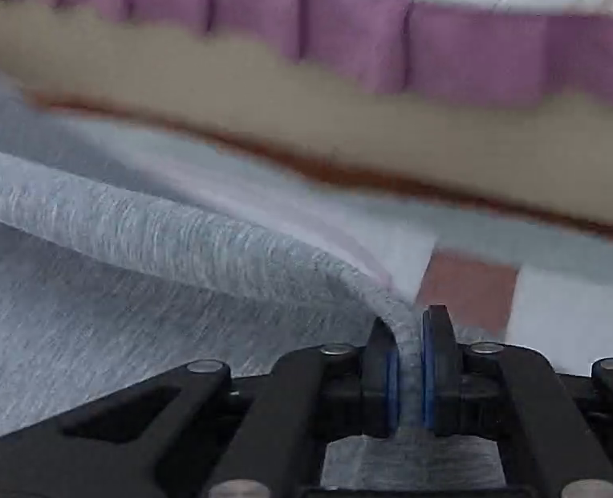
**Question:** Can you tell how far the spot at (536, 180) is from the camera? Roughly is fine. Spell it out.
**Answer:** Two hundred ninety-seven millimetres

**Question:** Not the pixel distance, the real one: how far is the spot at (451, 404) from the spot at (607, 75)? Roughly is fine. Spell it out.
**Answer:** Two hundred seven millimetres

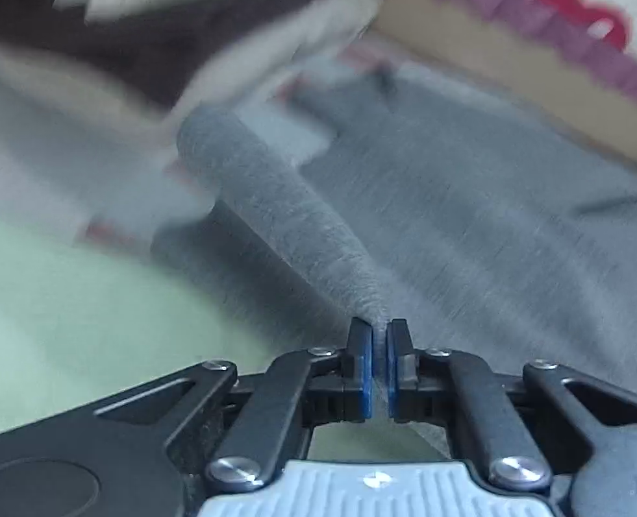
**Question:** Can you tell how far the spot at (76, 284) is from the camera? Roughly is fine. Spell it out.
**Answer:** Two hundred sixty-six millimetres

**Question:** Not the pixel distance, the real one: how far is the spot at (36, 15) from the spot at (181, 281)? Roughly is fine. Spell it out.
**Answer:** Two hundred thirty-seven millimetres

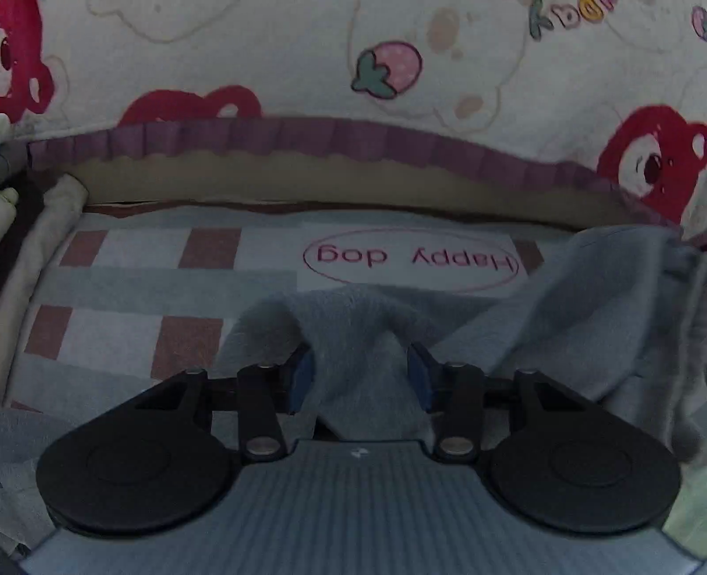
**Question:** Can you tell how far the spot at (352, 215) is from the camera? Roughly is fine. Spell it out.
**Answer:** Four hundred thirty-two millimetres

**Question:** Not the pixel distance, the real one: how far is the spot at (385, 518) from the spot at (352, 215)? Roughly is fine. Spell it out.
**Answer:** Four hundred six millimetres

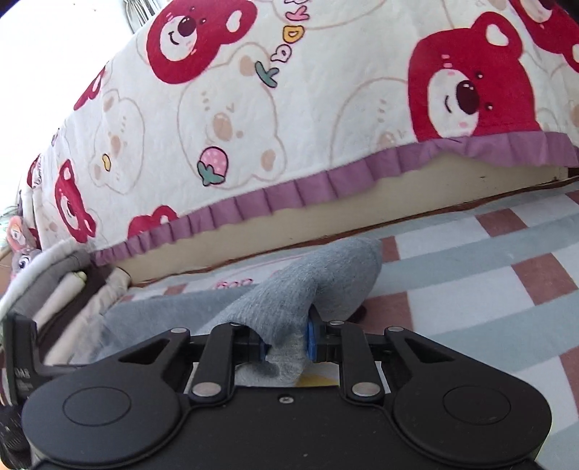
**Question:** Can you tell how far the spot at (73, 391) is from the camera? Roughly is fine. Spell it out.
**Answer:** Forty-four millimetres

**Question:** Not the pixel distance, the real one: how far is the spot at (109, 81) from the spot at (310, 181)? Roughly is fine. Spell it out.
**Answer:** Four hundred ninety-three millimetres

